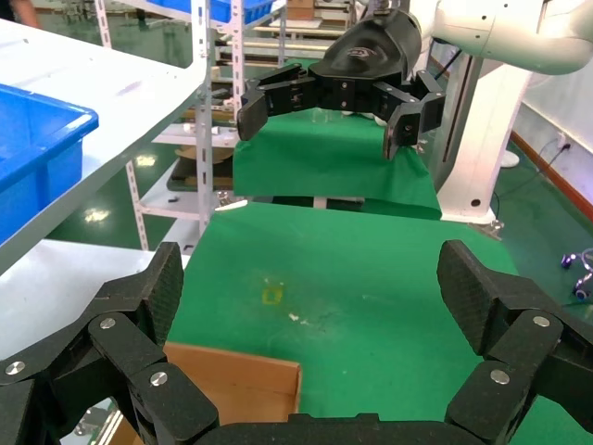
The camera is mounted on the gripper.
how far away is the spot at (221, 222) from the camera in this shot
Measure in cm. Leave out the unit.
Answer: 88.8
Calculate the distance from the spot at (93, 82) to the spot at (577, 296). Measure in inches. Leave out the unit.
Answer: 108.6
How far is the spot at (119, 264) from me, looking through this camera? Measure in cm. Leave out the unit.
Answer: 92.6
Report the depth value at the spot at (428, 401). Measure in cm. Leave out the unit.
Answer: 54.7
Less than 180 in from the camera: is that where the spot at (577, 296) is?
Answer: Yes
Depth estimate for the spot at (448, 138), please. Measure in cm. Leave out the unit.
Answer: 239.4
